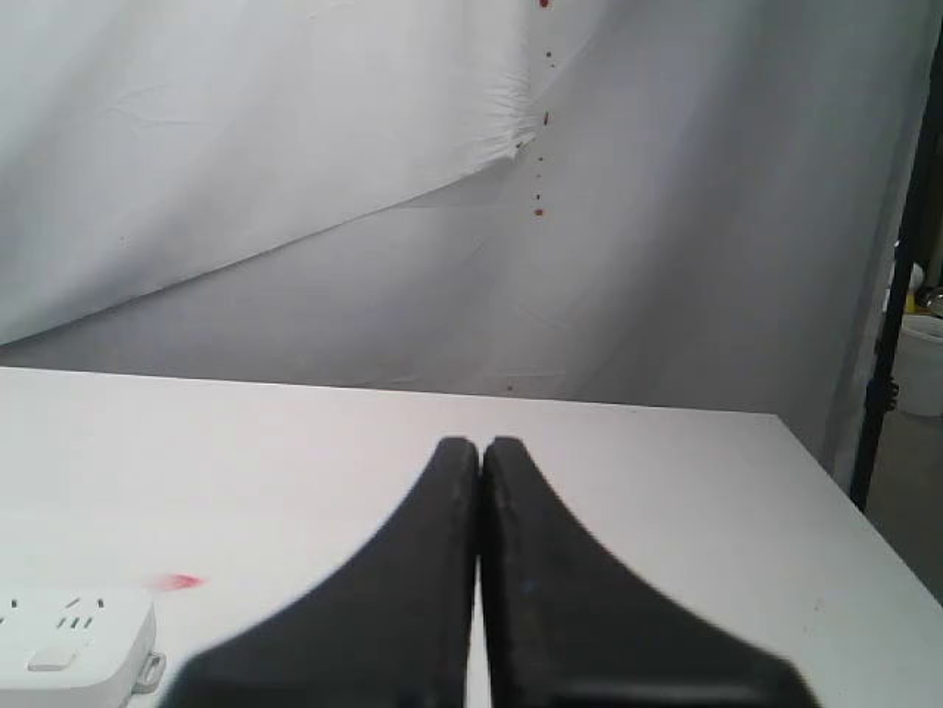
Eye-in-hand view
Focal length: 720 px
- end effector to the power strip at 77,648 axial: 17.3 cm.
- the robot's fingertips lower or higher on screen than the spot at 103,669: Higher.
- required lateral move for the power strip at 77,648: Left.
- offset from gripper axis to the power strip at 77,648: Left: 18.6 cm, down: 19.2 cm.
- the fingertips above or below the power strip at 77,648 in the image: Above.
